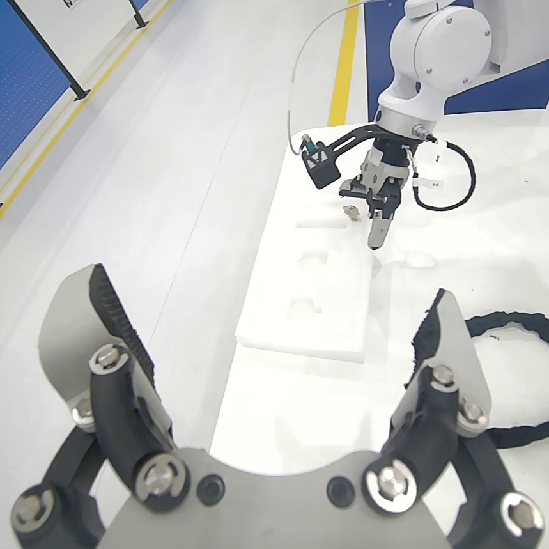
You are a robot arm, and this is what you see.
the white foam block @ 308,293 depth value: 0.498 metres
